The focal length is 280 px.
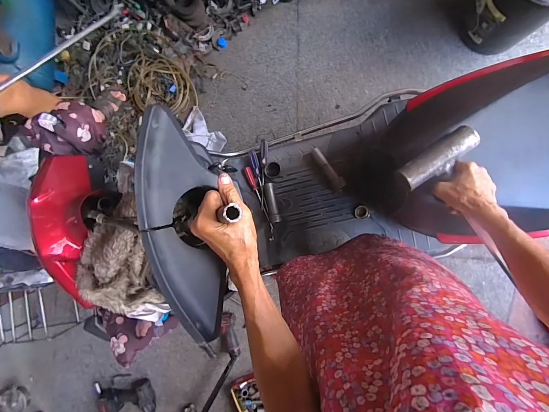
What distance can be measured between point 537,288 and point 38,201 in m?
0.963

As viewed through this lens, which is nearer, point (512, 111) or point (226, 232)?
point (226, 232)

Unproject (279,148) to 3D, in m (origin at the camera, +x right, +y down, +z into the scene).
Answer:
(0.015, -0.192, 0.931)

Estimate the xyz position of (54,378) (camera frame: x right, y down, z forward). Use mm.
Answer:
(-1147, 894, 1444)

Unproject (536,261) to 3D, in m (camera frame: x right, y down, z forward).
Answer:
(0.333, 0.071, 0.356)

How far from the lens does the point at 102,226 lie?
0.651 meters

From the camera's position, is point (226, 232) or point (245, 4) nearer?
point (226, 232)

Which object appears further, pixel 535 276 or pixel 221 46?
pixel 221 46

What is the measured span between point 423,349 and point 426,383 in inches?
1.42

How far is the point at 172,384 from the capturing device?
1.358 meters

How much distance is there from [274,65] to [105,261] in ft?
3.531

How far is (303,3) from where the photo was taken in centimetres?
122.5

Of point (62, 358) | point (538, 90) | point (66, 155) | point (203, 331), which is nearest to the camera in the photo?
point (203, 331)

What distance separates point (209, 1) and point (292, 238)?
44.00 inches

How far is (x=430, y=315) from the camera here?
25.8 cm

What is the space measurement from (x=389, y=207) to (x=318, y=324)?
12.44 inches

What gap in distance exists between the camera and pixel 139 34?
4.149 ft

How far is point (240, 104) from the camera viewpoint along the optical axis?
1307 millimetres

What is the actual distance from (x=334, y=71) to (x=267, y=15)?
39.9 centimetres

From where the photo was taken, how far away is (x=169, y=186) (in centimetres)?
38.8

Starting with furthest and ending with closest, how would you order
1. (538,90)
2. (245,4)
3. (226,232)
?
(245,4) > (538,90) > (226,232)

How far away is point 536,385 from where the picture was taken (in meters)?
0.179

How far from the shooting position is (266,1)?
1257 millimetres
